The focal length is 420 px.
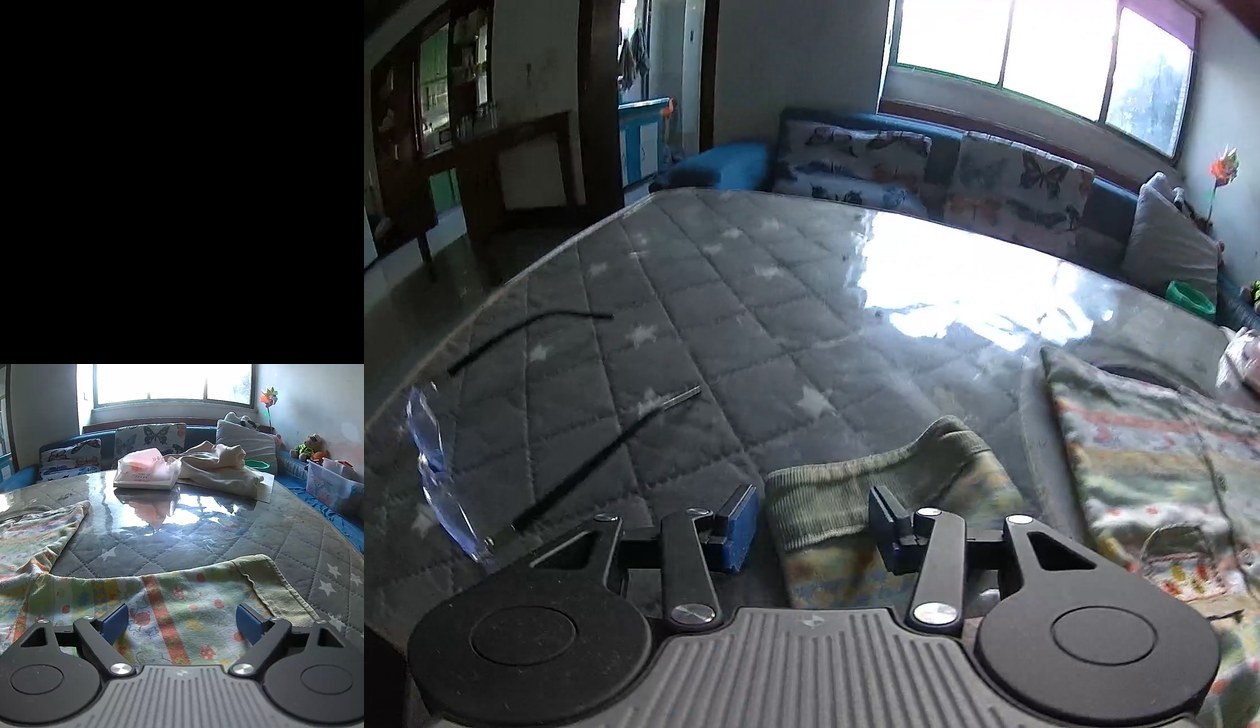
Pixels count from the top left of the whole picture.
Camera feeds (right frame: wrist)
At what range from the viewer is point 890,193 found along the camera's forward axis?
1447 mm

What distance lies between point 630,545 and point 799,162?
169.4cm

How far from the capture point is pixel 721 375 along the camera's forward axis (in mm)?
233

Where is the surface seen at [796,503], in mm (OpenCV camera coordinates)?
(-8, 45, 165)

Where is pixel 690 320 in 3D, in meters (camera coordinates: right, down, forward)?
(-0.085, -0.050, 0.271)

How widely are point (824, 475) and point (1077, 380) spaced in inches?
8.16

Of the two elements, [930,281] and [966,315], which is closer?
[966,315]

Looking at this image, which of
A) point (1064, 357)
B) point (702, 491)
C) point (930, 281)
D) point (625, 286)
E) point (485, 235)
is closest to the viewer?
point (702, 491)

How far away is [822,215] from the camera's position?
45.4cm

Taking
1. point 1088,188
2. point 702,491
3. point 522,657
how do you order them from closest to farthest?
point 522,657
point 702,491
point 1088,188

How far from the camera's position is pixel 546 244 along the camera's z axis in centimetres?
198.8

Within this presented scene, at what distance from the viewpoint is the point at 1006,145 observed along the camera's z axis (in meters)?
1.353

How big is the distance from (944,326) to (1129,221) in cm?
191.8

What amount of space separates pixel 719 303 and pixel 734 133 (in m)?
1.856

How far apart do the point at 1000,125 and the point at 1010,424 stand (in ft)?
6.996

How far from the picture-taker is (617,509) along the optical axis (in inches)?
6.38

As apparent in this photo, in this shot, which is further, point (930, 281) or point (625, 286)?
point (930, 281)

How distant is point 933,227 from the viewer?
468 mm

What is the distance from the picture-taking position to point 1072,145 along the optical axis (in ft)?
5.885

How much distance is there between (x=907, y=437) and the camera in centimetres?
21.1

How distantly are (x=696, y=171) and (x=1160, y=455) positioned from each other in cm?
130.9

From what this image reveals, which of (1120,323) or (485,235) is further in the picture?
(485,235)

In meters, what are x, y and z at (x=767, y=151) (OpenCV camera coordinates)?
(-0.192, -0.976, 1.472)
